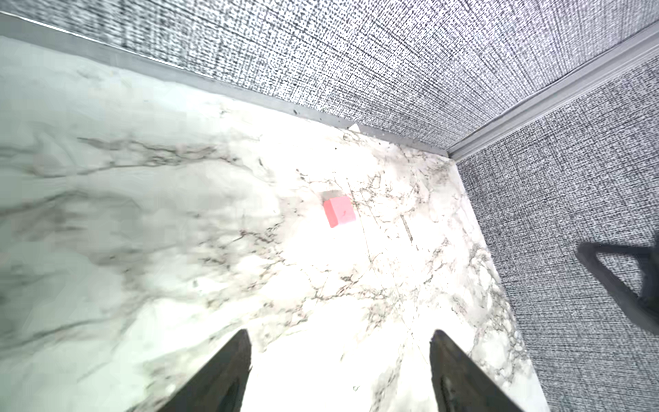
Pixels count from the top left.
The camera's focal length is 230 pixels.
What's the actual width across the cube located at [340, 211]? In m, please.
0.034

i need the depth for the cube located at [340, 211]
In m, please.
0.256

